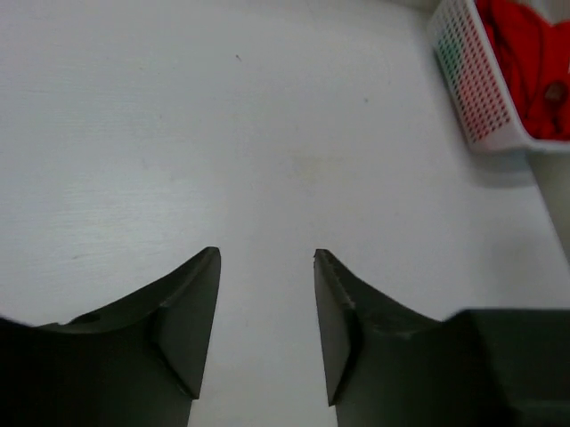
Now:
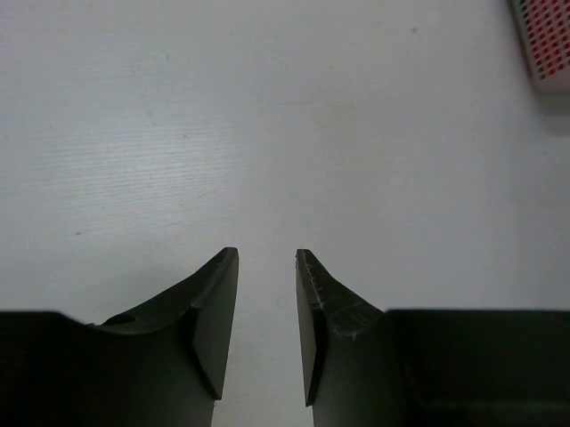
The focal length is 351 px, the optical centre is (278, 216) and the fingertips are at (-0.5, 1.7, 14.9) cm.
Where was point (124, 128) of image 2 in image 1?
[120, 171]
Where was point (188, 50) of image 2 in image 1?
[178, 111]
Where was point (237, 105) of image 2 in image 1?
[218, 155]
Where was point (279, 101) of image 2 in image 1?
[254, 153]
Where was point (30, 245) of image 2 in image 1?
[33, 266]
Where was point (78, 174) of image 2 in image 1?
[79, 208]
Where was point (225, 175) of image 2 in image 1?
[205, 213]
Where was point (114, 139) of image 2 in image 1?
[111, 179]
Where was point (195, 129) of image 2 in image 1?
[181, 174]
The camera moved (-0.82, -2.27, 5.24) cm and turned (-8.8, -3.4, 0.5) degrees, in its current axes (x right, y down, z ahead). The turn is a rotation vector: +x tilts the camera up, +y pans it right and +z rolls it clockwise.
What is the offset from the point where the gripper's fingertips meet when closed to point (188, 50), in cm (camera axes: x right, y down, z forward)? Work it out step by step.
Match in image 1: (178, 111)
Lens distortion: small
With the camera's turn undone = (178, 111) rotated by (8.8, 3.4, -0.5) degrees = (194, 52)
Disparity in x = 194 − 188 = 6 px, too small to triangulate
Depth by eye ≈ 31.3 cm
Right of the camera ≈ -8.1 cm
Down from the camera ≈ -15.0 cm
From the fingertips = (right, down, depth) − fingertips = (-8.1, -15.0, 31.3) − (-0.5, 1.7, 14.9) = (-7.6, -16.7, 16.4) cm
Would closing now pinch that exact spot? no
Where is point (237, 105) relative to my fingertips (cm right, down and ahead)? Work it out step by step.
Match in image 1: (218, 155)
Lens distortion: small
With the camera's turn undone = (218, 155) rotated by (8.8, 3.4, -0.5) degrees = (237, 99)
Disparity in y = 99 − 105 = -6 px, too small to triangulate
Depth by eye ≈ 32.4 cm
Right of the camera ≈ -3.8 cm
Down from the camera ≈ -10.4 cm
From the fingertips = (right, down, depth) − fingertips = (-3.8, -10.4, 32.4) − (-0.5, 1.7, 14.9) = (-3.3, -12.1, 17.5) cm
Would closing now pinch that exact spot? no
